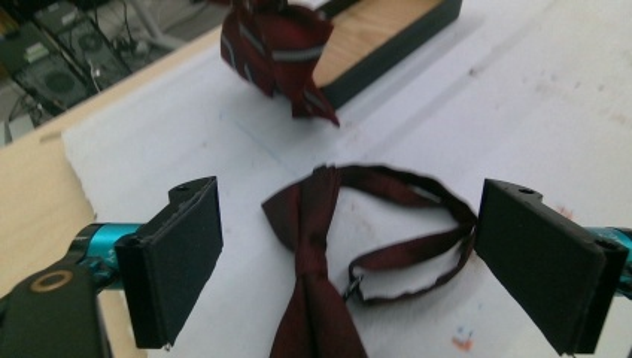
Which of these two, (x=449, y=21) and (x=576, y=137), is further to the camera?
(x=449, y=21)

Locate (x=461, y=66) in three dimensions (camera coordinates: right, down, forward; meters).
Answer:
(0.124, -0.096, 0.275)

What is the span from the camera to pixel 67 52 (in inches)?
47.25

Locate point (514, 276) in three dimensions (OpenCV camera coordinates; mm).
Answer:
(52, 26, 84)

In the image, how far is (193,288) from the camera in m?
0.080

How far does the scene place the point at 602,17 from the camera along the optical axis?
282 millimetres

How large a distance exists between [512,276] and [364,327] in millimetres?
103

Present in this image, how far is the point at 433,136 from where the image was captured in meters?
0.237

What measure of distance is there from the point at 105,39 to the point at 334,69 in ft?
4.789

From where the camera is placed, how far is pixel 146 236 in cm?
6.6

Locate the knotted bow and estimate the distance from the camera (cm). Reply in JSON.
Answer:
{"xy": [310, 217], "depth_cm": 19.8}

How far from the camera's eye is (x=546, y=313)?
0.073 metres

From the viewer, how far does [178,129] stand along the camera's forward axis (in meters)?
0.291

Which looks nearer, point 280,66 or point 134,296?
point 134,296

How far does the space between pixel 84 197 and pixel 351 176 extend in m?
0.223

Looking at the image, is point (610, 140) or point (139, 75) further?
point (139, 75)

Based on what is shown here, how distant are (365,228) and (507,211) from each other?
120 mm

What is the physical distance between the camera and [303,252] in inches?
7.25
